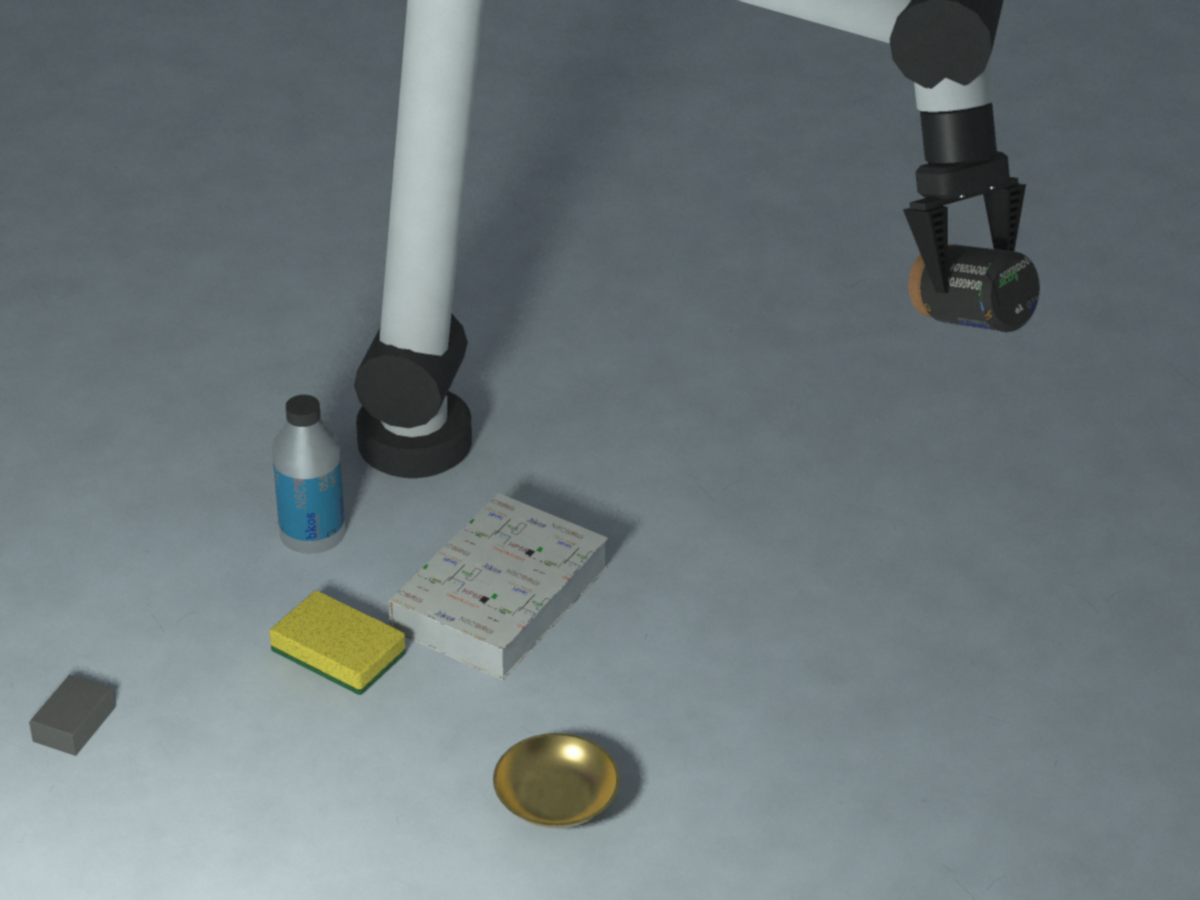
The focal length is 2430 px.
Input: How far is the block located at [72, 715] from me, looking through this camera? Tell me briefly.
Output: 1.99 meters.
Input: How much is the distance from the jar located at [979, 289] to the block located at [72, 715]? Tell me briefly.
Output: roughly 0.82 meters
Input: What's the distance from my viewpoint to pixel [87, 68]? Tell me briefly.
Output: Depth: 2.85 meters.
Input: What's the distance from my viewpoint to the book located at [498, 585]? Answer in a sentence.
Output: I'd estimate 2.10 meters.
